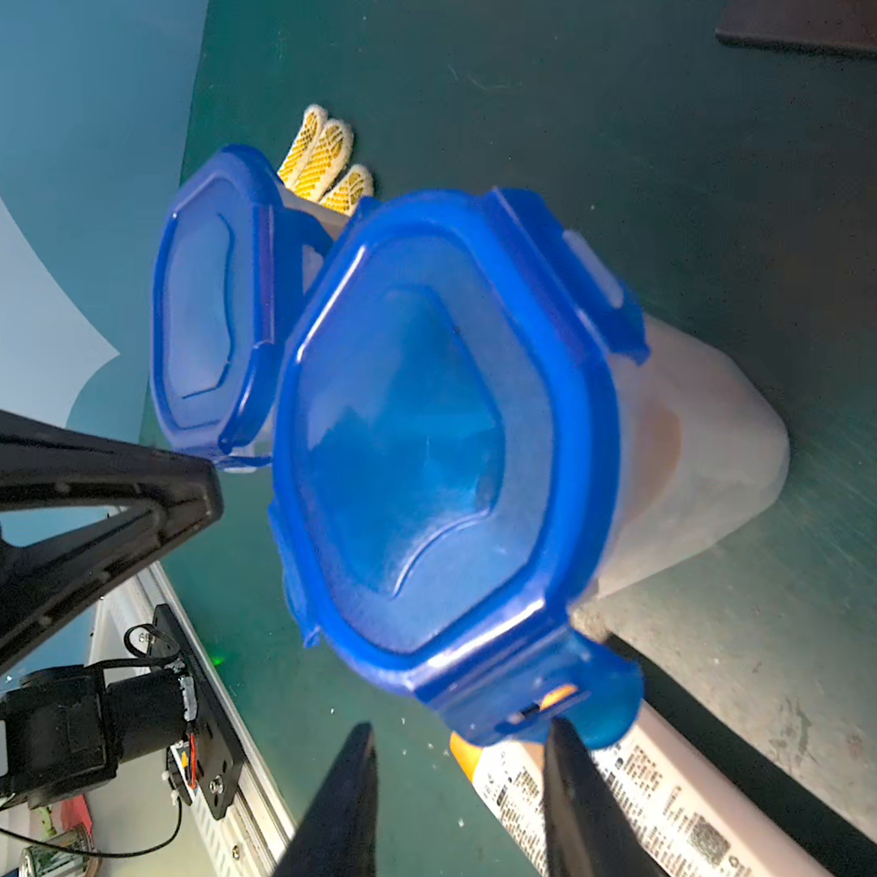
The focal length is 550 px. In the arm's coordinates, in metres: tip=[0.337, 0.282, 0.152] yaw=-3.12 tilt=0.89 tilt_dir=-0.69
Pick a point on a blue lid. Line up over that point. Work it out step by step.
Blue lid: at (449, 407)
Going straight down, the gripper lands at: (472, 750)
Offset right in the image ≈ 0.002 m
Offset up in the image ≈ 0.058 m
Image right, in the arm's axes = (cos(yaw), sin(yaw)) = (cos(-3.12), sin(-3.12)) = (-1.000, -0.022)
Image up, in the arm's axes = (-sin(yaw), cos(yaw)) = (0.022, -1.000)
Move = offset right × image right + offset up × image up = 0.002 × (-1.000, -0.022) + 0.058 × (0.022, -1.000) = (-0.001, -0.058) m
New position = tip + move = (0.337, 0.282) + (-0.001, -0.058) = (0.336, 0.224) m
Distance to move = √((-0.001)² + (-0.058)²) = 0.058 m
Lined up already (within 0.02 m)? 0.058 ≥ 0.02, so no
